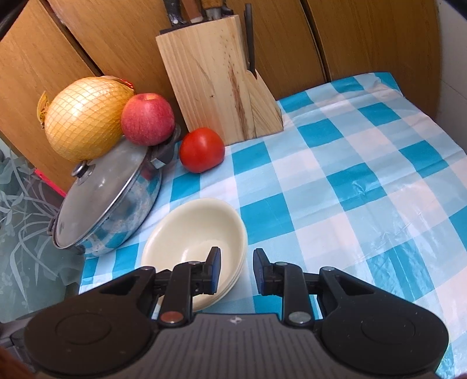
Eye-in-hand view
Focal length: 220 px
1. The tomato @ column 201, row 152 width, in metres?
0.068 metres
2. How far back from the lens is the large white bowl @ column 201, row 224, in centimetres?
19.9 centimetres
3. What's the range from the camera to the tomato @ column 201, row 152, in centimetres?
30.2 centimetres
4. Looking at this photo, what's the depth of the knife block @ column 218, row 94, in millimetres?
285 millimetres
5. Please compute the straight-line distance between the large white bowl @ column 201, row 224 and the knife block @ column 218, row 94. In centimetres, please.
19.6 centimetres
